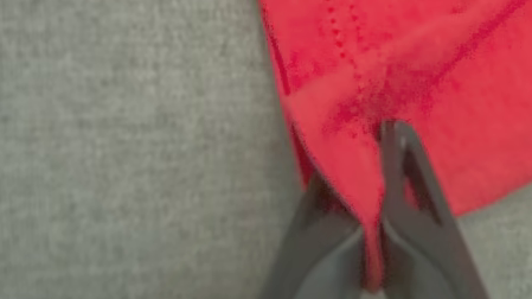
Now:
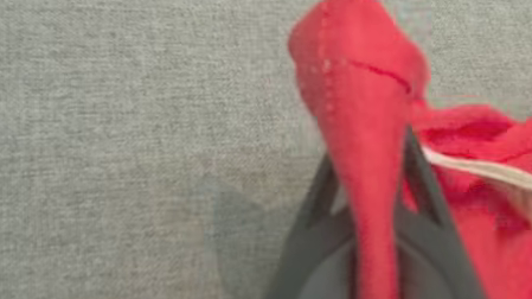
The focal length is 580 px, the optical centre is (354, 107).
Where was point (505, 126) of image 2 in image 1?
out of view
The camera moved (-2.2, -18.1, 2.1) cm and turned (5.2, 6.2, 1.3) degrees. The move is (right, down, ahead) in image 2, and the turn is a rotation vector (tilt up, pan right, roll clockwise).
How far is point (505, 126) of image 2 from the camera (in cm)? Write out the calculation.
Match in image 1: out of view, so can't triangulate
Depth ≈ 18.0 cm
